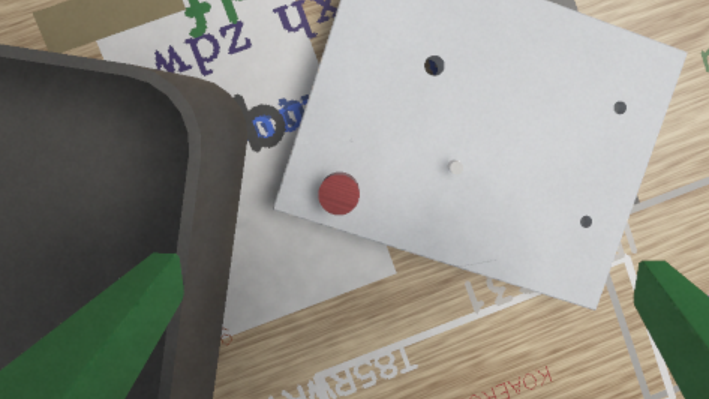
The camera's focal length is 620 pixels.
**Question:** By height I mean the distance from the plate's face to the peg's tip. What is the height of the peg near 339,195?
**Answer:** 0.009 m

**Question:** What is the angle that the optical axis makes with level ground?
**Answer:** 82 degrees

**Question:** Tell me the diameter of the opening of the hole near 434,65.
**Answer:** 0.007 m

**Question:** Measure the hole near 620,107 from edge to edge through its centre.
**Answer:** 0.005 m

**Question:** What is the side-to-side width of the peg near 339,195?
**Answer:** 0.013 m

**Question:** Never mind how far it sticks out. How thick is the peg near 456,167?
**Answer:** 0.004 m

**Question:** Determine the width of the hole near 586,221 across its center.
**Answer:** 0.004 m

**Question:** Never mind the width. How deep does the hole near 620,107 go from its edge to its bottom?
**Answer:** 0.006 m

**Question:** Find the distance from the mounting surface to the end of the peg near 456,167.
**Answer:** 0.006 m

